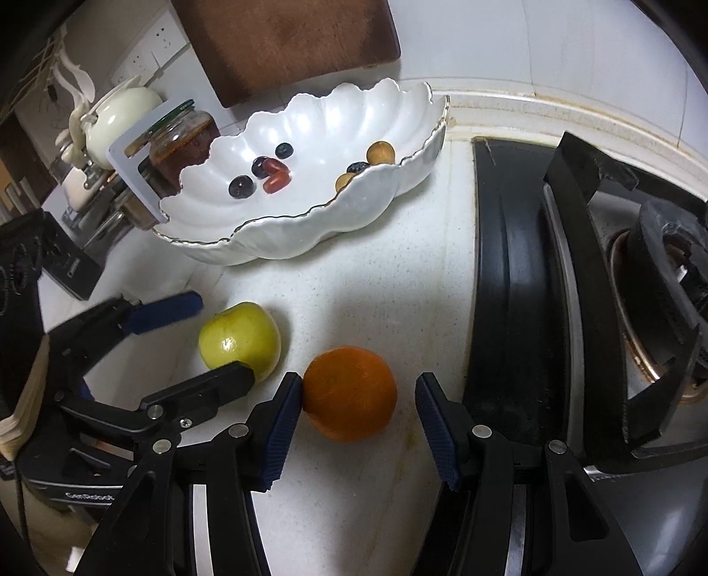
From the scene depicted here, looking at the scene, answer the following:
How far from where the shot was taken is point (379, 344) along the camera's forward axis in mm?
150

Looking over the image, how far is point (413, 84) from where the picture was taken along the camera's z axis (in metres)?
0.247

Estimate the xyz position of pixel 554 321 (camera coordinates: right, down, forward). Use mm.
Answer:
(108, 9, 122)

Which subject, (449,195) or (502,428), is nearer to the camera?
(502,428)

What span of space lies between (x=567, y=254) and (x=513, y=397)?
0.091 m

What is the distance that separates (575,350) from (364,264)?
0.459 feet

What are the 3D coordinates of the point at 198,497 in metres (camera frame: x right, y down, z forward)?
(-0.105, 0.126, 0.122)

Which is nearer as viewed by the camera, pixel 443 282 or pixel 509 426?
pixel 509 426

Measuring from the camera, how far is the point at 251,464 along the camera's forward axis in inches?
2.60

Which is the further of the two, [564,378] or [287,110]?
[287,110]

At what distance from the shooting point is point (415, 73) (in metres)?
0.233

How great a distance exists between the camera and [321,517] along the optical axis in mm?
106

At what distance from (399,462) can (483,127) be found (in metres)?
0.339

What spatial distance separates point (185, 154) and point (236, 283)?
0.204 m

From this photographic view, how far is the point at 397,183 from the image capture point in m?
0.145

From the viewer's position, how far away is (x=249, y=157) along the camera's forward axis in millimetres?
288

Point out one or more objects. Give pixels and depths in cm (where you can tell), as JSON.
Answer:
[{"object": "white teapot", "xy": [119, 115]}, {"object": "orange", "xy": [349, 394], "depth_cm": 10.7}, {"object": "wooden cutting board", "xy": [288, 40]}, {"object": "apple", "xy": [239, 339], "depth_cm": 12.7}, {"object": "knife block", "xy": [66, 262]}, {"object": "white scalloped bowl", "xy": [283, 217], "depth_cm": 12.4}]

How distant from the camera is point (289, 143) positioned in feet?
0.955
